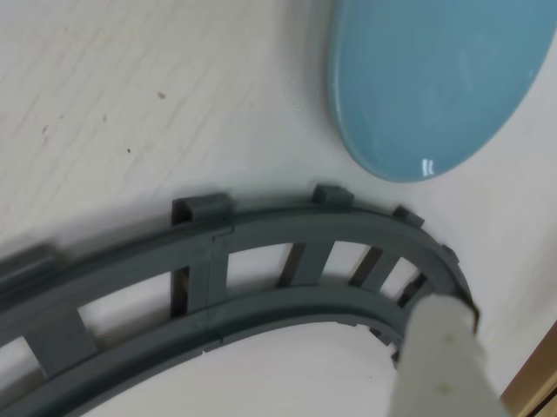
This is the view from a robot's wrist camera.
Q1. What's the camera's distance to the spot at pixel (x=194, y=39) (centimetres)? Number only.
A1. 7.2

Q2. What's the range from the camera to the spot at pixel (x=70, y=17) (centimetres)? Number only.
A2. 6.1

Q3. Where along the depth axis is the dark grey track seen at (x=261, y=260), counting from the camera (centimetres)? Number only.
A3. 10.5

Q4. How far back from the lens is the spot at pixel (x=220, y=37) (centimetres)? Number only.
A4. 7.4

Q5. How far does the camera sit from the spot at pixel (x=354, y=183) (centimetres)? Number only.
A5. 11.0

Q6. depth of the spot at pixel (x=332, y=140)
(Unit: centimetres) Number only.
A6. 9.9

